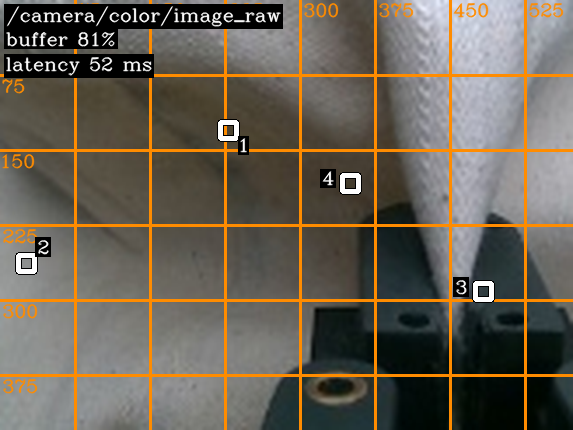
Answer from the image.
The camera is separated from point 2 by 14.9 centimetres.
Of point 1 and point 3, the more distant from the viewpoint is point 1.
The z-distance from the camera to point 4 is 12.0 centimetres.
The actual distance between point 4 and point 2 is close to 6.8 centimetres.
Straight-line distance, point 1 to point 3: 5.2 centimetres.
